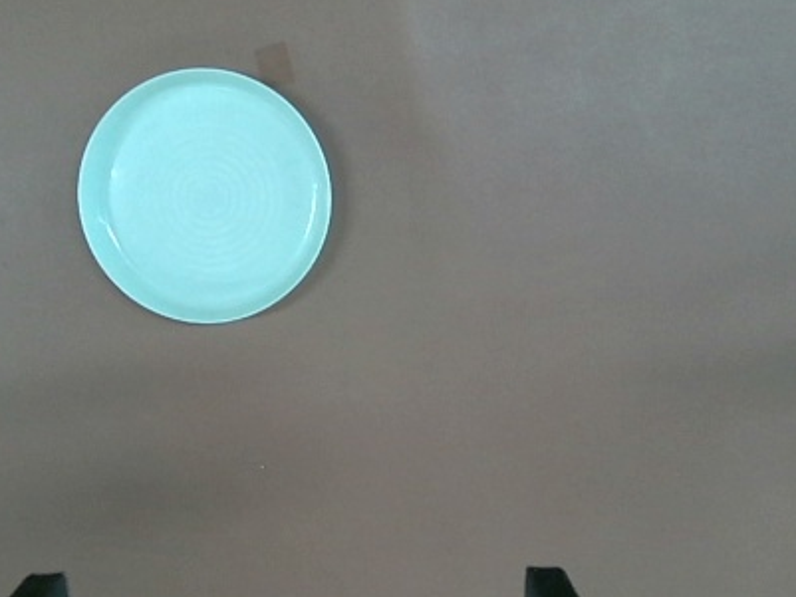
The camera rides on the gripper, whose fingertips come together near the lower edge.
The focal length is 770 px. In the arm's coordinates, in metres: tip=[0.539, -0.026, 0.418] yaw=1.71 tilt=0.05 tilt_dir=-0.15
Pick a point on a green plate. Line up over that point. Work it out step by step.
Green plate: pixel (205, 197)
Spot straight below the gripper: (344, 300)
Offset right in the picture ~ -0.102 m
Offset up in the picture ~ 0.080 m
Picture right, in the arm's axes = (cos(yaw), sin(yaw)) = (cos(1.71), sin(1.71)) = (-0.139, 0.990)
Picture up, in the arm's axes = (-sin(yaw), cos(yaw)) = (-0.990, -0.139)
Move = offset right * picture right + offset up * picture up = -0.102 * (-0.139, 0.990) + 0.080 * (-0.990, -0.139) = (-0.065, -0.112) m
Target = tip + move = (0.539, -0.026) + (-0.065, -0.112) = (0.474, -0.138) m
Length of the move = sqrt((-0.065)**2 + (-0.112)**2) = 0.129 m
Lined up already (within 0.02 m)? 0.129 >= 0.02, so no
